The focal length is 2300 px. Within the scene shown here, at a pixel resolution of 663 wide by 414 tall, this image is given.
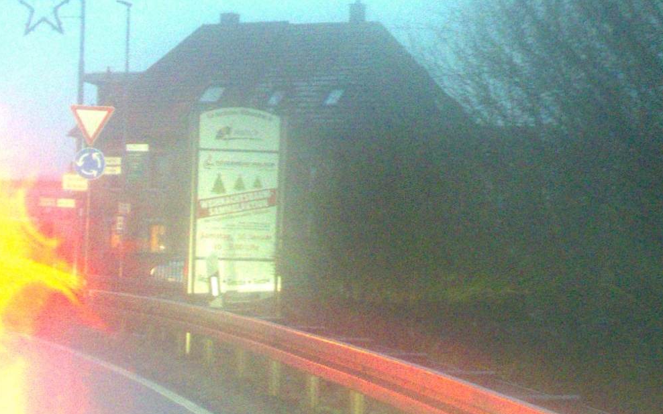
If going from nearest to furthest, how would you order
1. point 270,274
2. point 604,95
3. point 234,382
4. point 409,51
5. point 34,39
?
point 604,95 < point 234,382 < point 270,274 < point 409,51 < point 34,39

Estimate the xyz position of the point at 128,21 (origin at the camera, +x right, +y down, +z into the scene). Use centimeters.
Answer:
(-373, -339, 4245)

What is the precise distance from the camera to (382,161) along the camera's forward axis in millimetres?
23271

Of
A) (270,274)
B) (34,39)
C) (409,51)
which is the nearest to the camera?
(270,274)

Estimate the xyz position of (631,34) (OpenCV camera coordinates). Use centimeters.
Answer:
(189, -108, 1449)

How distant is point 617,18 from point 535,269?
8.68 metres

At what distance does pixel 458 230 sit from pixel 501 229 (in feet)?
3.15

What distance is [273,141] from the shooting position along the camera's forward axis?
91.6ft

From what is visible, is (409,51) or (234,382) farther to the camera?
(409,51)

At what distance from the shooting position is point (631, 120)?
48.1 feet

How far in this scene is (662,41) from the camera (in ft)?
47.9

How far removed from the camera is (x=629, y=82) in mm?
15191

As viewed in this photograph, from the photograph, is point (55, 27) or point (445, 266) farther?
point (55, 27)

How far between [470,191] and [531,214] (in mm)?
703

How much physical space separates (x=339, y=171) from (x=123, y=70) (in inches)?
790

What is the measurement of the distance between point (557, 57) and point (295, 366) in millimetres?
8570

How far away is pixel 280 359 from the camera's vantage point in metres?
22.9

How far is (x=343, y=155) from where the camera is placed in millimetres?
26578

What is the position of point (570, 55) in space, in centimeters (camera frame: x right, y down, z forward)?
(150, -94, 1446)

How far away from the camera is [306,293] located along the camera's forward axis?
2787 cm

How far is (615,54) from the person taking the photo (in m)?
13.9

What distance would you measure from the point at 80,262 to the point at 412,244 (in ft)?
63.5

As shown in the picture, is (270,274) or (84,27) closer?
(270,274)
